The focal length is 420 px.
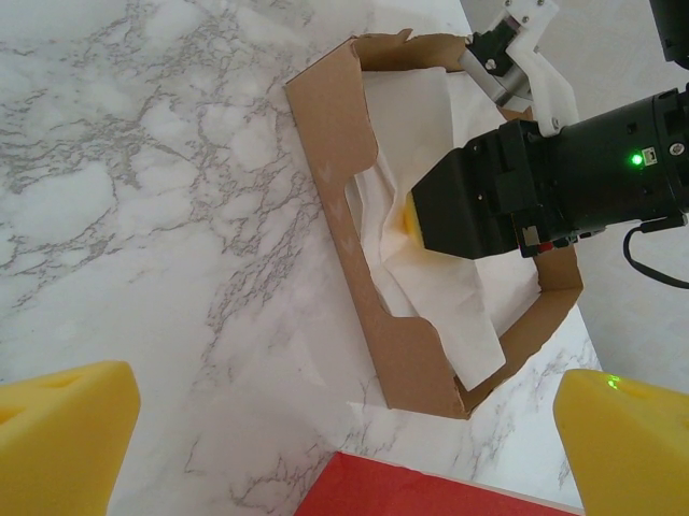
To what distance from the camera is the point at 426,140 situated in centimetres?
28.6

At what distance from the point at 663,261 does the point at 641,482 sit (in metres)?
0.52

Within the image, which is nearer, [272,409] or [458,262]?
[272,409]

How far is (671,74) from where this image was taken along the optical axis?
1.300ft

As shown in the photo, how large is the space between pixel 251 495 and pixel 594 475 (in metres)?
0.16

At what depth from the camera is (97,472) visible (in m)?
0.08

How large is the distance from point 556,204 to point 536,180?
0.061 feet

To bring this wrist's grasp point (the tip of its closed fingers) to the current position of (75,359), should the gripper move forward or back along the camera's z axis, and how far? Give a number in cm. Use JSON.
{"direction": "forward", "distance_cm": 6.2}

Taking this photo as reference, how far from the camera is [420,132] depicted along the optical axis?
28.3 cm

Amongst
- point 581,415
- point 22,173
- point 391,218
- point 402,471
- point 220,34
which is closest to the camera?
point 581,415

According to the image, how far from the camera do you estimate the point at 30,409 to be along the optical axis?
6.9cm

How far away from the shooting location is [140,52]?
0.19m

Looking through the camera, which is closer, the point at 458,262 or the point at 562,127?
the point at 562,127

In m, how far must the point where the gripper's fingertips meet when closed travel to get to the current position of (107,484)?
0.05

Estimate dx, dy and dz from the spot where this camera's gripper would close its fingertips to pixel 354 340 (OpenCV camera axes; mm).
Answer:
(6, 21, 157)

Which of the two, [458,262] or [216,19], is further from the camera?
[458,262]

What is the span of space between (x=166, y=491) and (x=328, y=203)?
16.1cm

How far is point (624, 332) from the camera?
1.802 ft

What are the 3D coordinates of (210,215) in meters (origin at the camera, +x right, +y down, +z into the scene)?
(-0.063, -0.019, 0.201)

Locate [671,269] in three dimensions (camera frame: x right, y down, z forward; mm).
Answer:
(377, 15, 479)

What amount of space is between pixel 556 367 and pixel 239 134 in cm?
38.9

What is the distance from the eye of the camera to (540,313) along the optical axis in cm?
34.1

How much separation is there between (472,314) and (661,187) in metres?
0.12

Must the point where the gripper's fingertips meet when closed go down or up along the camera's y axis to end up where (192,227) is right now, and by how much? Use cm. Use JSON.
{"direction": "up", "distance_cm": 4.3}

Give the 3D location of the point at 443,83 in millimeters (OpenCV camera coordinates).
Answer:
(71, -123, 298)

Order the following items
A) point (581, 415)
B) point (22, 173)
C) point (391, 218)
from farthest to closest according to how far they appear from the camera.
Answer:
point (391, 218) → point (22, 173) → point (581, 415)

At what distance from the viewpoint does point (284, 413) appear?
214mm
